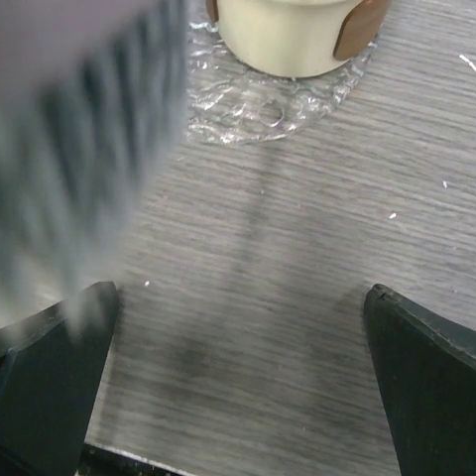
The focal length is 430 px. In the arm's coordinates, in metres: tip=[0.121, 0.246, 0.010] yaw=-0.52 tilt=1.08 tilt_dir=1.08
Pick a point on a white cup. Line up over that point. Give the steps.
White cup: at (293, 37)
Spot straight below the gripper: (237, 296)
Gap right in the picture ≈ 0.020 m
Gap up in the picture ≈ 0.083 m
Picture right, in the arm's axes = (cos(yaw), sin(yaw)) = (cos(-0.52), sin(-0.52)) = (0.868, -0.497)
Picture up, in the arm's axes = (-sin(yaw), cos(yaw)) = (0.497, 0.868)
Move = gap right * picture right + gap up * picture up = 0.020 * (0.868, -0.497) + 0.083 * (0.497, 0.868) = (0.059, 0.062) m
Target = tip + move = (0.121, 0.246) + (0.059, 0.062) = (0.180, 0.308) m
Distance to move = sqrt(0.059^2 + 0.062^2) = 0.086 m
Lined up before the move (within 0.02 m)? 0.086 >= 0.02, so no
